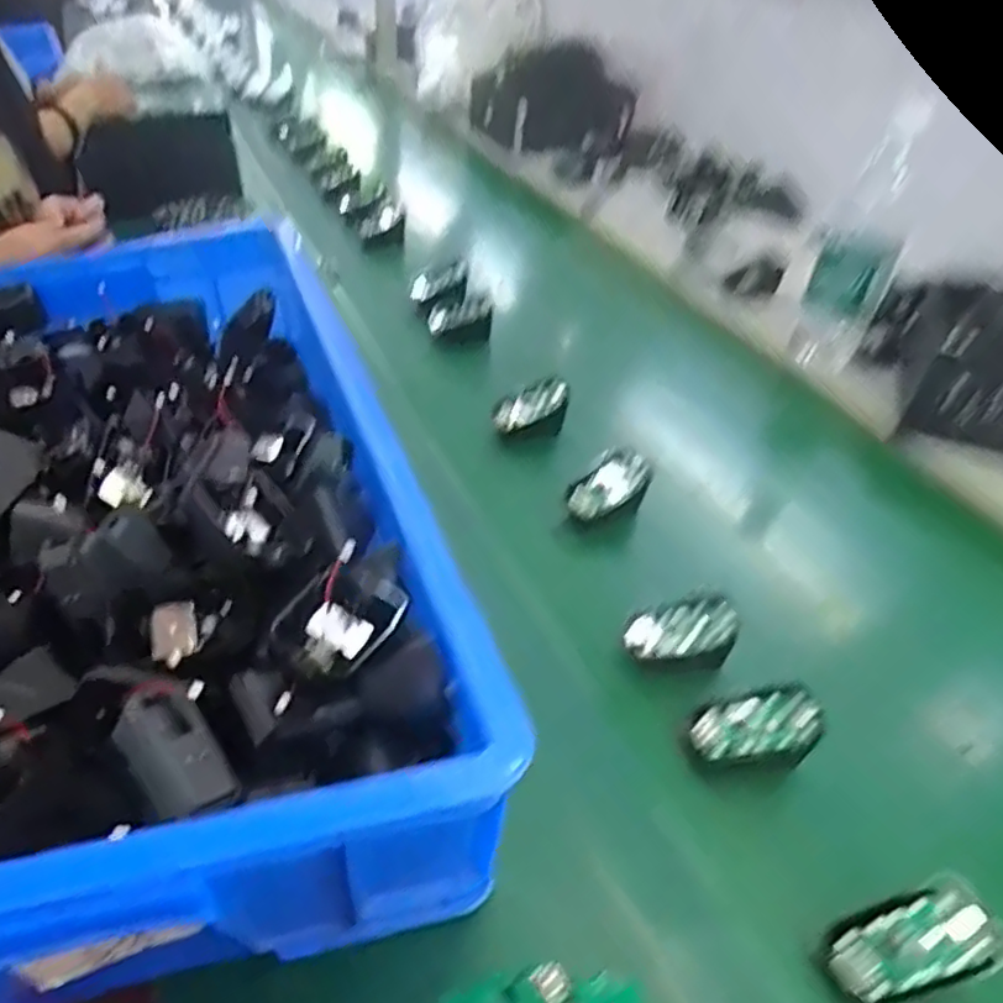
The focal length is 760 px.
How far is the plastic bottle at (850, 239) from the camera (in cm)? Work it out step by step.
Edge pixels: (905, 97), (887, 358)
Actual size ≈ 25.9 cm
Size in pixels = √((905 − 887)² + (358 − 97)²) = 262 px
Distance from the camera = focal length × actual size / size in pixels = 760 × 25.9 / 262 = 75.1 cm
